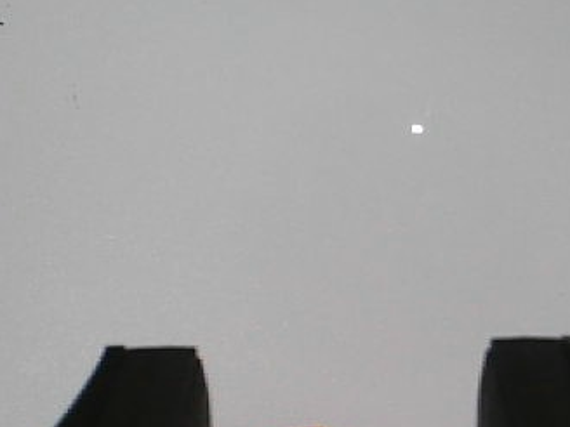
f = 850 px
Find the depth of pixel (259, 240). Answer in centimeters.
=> 48.8 cm
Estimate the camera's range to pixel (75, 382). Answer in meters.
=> 0.417 m
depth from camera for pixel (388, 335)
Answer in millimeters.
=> 441 mm
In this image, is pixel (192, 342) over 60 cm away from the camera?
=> nope
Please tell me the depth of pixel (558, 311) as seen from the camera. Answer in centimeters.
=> 45.7 cm
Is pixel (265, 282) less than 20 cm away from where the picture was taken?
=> nope
